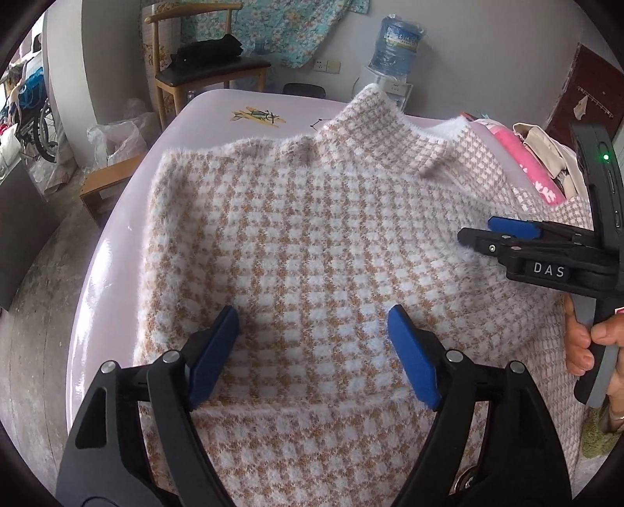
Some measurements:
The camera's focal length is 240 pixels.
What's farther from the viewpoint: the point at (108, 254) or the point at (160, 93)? point at (160, 93)
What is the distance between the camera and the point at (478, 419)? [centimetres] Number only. 9.2
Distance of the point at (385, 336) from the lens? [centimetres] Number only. 12.3
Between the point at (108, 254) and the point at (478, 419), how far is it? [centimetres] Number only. 26.5
